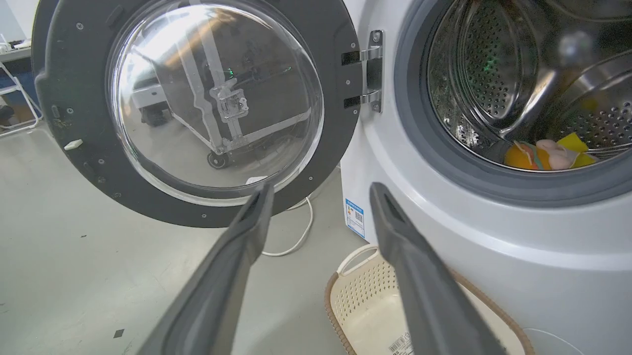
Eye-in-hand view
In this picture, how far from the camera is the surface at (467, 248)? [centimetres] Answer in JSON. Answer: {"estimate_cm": 41.1}
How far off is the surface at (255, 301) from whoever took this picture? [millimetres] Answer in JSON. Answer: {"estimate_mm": 616}
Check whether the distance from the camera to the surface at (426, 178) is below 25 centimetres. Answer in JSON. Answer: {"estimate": false}
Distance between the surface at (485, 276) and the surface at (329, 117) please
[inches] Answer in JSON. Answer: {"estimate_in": 15.2}
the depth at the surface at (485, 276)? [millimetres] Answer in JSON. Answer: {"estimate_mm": 403}
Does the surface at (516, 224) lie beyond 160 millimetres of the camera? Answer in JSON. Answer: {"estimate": true}
